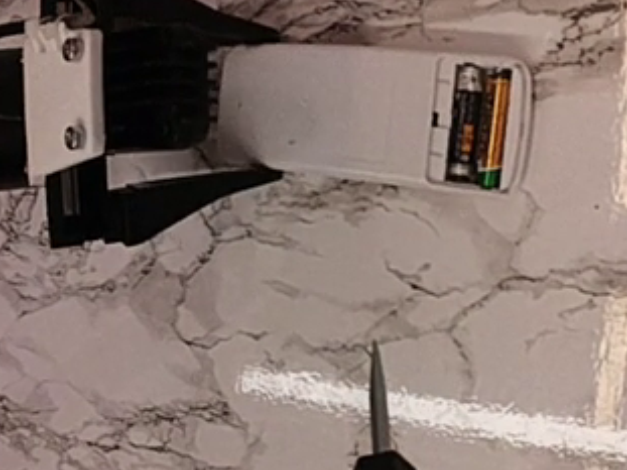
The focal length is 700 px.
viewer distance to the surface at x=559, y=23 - 24.5 cm
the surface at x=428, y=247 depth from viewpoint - 28.4 cm
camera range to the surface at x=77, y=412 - 41.2 cm
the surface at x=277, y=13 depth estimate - 30.3 cm
